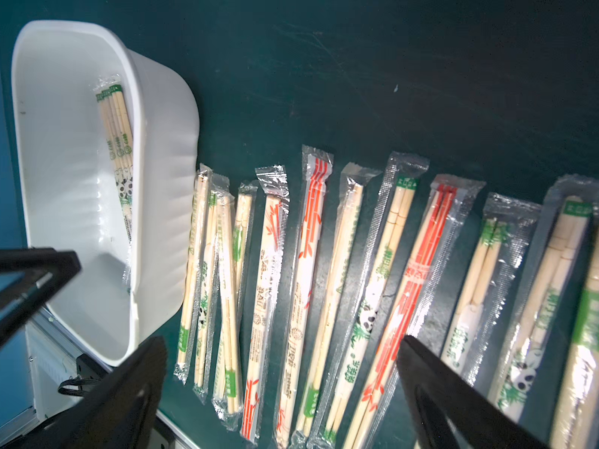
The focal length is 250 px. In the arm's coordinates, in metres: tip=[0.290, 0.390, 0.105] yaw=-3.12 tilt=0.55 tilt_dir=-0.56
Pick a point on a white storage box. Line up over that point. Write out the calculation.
White storage box: at (65, 53)
Spot straight below the gripper: (336, 274)
Offset right in the picture ≈ -0.225 m
Offset up in the picture ≈ 0.152 m
Picture right, in the arm's axes = (cos(yaw), sin(yaw)) = (cos(-3.12), sin(-3.12)) = (-1.000, -0.022)
Picture up, in the arm's axes = (-sin(yaw), cos(yaw)) = (0.022, -1.000)
Move = offset right * picture right + offset up * picture up = -0.225 * (-1.000, -0.022) + 0.152 * (0.022, -1.000) = (0.228, -0.147) m
Goal = tip + move = (0.290, 0.390) + (0.228, -0.147) = (0.518, 0.243) m
Length of the move = sqrt(0.228^2 + (-0.147)^2) = 0.271 m
Lined up before the move (within 0.02 m)? 0.271 >= 0.02, so no
